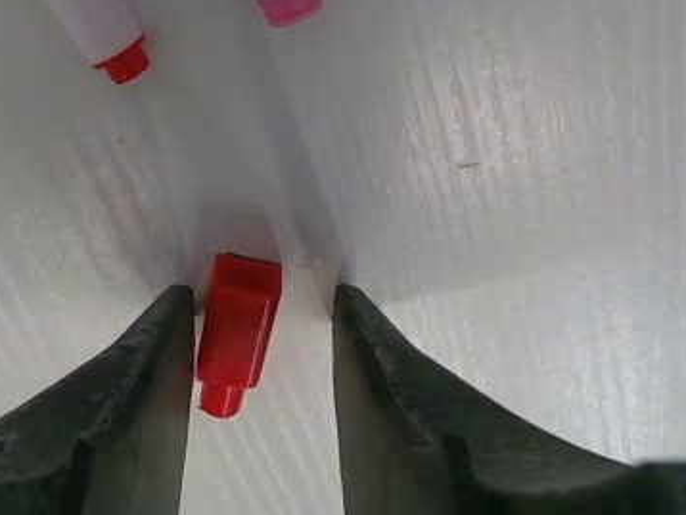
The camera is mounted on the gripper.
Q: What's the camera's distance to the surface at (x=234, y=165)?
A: 13.3 centimeters from the camera.
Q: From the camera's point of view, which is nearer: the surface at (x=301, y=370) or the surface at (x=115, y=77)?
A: The surface at (x=115, y=77) is closer.
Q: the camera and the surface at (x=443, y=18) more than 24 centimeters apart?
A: no
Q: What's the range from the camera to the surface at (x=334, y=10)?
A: It's roughly 11.9 centimeters from the lens.
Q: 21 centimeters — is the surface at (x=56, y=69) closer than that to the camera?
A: yes
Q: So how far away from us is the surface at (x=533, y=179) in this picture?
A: It's about 13.9 centimeters away.
